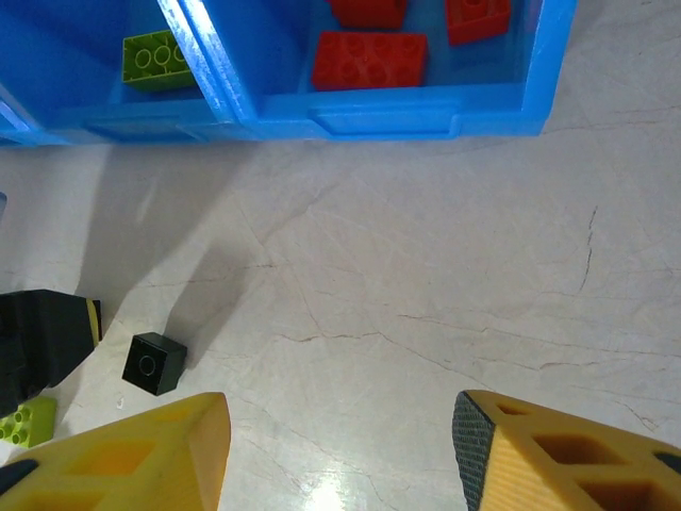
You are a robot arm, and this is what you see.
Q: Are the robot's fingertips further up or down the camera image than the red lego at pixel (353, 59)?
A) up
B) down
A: B)
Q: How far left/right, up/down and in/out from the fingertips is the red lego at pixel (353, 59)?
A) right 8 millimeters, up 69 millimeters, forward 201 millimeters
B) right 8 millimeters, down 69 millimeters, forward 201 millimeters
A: A)
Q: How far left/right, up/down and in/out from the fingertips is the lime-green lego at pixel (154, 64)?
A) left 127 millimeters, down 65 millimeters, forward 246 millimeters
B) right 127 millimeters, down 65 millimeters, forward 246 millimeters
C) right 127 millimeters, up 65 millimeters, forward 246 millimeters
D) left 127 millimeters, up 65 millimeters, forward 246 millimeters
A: D)
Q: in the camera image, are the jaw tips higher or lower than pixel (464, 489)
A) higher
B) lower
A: A)
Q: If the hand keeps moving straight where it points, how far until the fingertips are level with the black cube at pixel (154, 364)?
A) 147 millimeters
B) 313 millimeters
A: A)
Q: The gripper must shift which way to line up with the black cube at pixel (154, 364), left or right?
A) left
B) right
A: A)
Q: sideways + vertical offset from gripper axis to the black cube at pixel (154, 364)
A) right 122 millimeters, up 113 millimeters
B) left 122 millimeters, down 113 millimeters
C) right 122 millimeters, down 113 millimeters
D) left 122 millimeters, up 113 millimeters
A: B)
